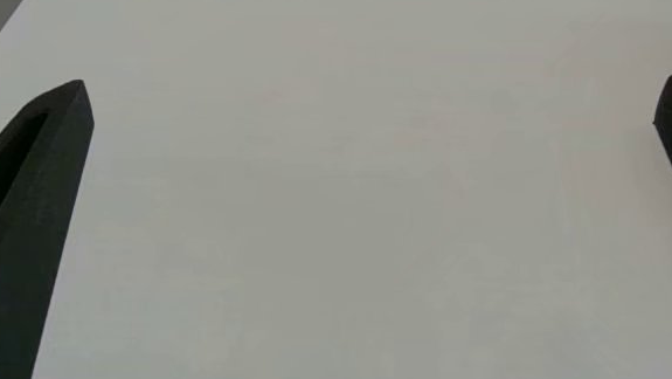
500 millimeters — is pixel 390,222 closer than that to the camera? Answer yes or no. yes
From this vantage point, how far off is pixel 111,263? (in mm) 347
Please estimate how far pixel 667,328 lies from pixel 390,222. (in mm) 136
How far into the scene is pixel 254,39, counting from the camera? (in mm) 486
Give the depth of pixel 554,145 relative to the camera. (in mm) 433
